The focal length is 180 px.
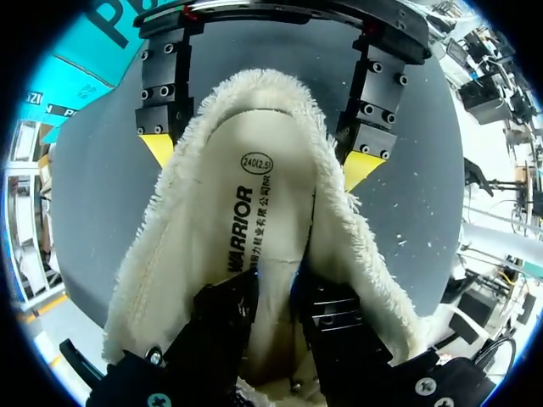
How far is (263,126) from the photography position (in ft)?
0.30

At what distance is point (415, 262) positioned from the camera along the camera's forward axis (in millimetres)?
123

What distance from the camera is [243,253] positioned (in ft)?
0.32

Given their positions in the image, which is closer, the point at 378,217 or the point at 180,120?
the point at 180,120

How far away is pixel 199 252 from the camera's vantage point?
0.09 meters

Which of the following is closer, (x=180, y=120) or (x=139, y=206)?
(x=180, y=120)

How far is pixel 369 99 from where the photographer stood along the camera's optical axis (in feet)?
0.19

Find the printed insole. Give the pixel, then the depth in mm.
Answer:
(254, 196), 97 mm

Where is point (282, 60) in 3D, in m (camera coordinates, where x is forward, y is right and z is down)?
(0.106, 0.004, -0.117)

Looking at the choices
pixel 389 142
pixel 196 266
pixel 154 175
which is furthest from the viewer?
pixel 154 175

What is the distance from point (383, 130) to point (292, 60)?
0.328 feet

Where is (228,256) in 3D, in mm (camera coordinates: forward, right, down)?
(97, -27, 27)

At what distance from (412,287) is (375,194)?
0.11 metres

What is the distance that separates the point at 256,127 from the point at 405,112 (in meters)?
0.14

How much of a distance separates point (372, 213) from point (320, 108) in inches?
3.29

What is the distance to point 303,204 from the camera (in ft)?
0.31

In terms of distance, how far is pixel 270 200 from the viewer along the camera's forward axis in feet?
0.32

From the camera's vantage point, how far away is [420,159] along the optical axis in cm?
11.6
